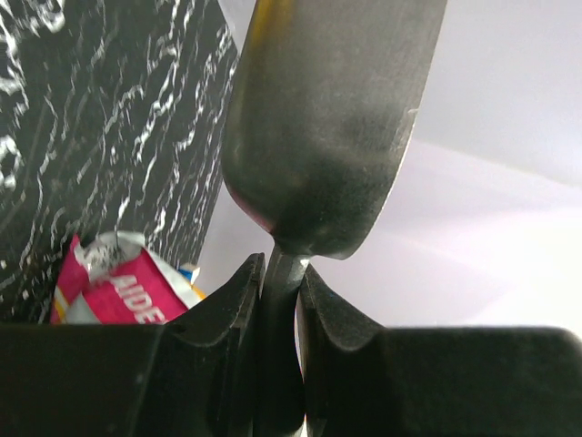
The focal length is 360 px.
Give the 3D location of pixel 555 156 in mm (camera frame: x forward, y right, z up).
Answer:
(714, 550, 132)

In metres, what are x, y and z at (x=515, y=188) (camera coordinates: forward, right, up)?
(0.816, 0.534, 0.075)

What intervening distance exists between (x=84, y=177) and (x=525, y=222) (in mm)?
878

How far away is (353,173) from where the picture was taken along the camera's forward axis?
92mm

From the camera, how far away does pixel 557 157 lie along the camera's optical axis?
2.357 feet

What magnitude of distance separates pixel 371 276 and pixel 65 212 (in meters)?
0.658

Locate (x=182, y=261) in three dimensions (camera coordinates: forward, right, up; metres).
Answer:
(0.743, -0.213, -0.084)

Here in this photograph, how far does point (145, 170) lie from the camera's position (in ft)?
1.606

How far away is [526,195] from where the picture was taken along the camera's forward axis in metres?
0.812

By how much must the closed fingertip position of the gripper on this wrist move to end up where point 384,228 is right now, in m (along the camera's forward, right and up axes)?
(0.700, 0.240, 0.002)

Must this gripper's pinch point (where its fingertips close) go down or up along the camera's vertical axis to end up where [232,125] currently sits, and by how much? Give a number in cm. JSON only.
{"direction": "up", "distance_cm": 4.5}

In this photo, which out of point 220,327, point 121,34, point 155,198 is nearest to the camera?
point 220,327

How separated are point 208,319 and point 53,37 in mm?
317

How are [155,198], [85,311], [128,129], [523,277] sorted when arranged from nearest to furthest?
[85,311]
[128,129]
[155,198]
[523,277]

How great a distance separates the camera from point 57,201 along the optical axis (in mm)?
345

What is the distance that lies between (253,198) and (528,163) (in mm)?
878

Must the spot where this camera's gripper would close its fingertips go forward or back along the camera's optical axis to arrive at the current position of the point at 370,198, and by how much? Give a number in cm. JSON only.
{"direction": "back", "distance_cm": 5.5}

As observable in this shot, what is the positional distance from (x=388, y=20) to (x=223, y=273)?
2.673 ft

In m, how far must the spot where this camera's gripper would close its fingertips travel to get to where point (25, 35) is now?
0.272

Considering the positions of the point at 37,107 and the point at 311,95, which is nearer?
the point at 311,95

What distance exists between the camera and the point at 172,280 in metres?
0.383

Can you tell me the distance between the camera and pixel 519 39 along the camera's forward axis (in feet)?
1.531

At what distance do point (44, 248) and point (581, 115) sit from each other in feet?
2.549

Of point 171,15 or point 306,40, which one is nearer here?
point 306,40

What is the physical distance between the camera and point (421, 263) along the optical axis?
0.828 metres

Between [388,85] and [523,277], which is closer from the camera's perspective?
[388,85]

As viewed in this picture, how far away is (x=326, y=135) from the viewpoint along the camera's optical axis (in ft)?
0.296
